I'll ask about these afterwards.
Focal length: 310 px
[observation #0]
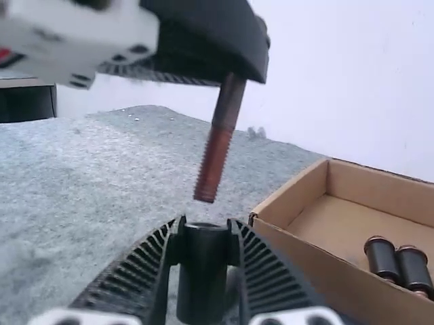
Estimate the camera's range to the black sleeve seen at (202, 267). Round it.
roughly 12 centimetres
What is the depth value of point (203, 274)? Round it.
roughly 12 centimetres
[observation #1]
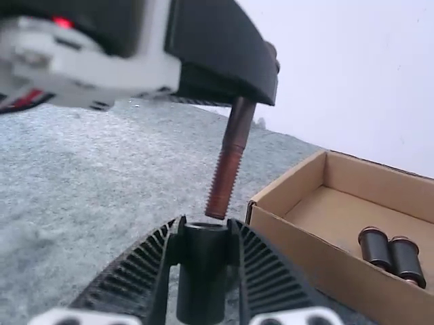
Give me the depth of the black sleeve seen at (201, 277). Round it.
roughly 12 centimetres
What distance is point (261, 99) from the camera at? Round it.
roughly 11 centimetres
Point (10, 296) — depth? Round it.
roughly 18 centimetres
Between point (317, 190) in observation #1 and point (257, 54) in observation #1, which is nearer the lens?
point (257, 54) in observation #1
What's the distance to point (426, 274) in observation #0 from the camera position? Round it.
roughly 20 centimetres
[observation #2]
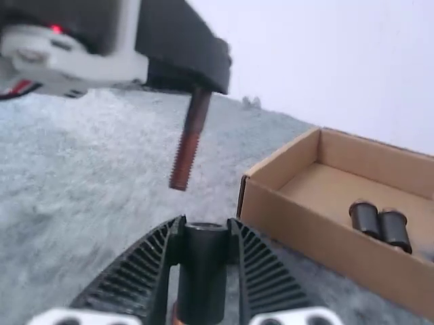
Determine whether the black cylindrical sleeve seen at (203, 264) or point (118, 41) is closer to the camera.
point (118, 41)
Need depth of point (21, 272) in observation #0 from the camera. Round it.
roughly 22 centimetres
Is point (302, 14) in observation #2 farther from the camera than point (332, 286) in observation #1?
yes
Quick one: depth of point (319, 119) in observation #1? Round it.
roughly 47 centimetres
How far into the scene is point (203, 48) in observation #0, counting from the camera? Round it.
roughly 9 centimetres
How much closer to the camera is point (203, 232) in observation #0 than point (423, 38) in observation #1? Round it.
24 centimetres
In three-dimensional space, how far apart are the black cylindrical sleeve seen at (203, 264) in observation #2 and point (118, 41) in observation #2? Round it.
roughly 8 centimetres
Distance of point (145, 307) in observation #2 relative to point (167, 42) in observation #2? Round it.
roughly 8 centimetres
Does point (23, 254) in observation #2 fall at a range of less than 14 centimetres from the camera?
no
